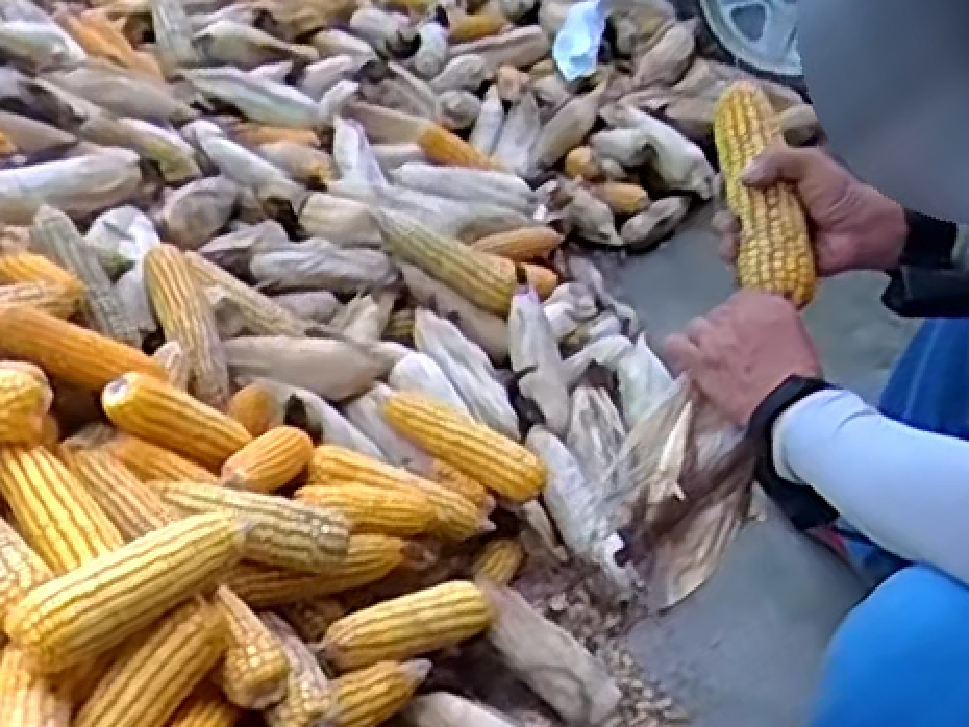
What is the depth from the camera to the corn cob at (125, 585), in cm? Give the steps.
Edge pixels: (12, 643), (248, 525)
True size across the line of sight ≈ 17.3 cm
Size in the image = sqrt((248 - 12)^2 + (643 - 525)^2) = 264 px
Focal length ≈ 1170 px
Distance = focal length * true size / size in the image = 1170 * 17.3 / 264 = 76.7 cm
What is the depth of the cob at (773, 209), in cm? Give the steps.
Edge pixels: (746, 80), (782, 297)
True size across the line of sight ≈ 15.2 cm
Size in the image = sqrt((782 - 746)^2 + (297 - 80)^2) = 220 px
Distance = focal length * true size / size in the image = 1170 * 15.2 / 220 = 80.8 cm
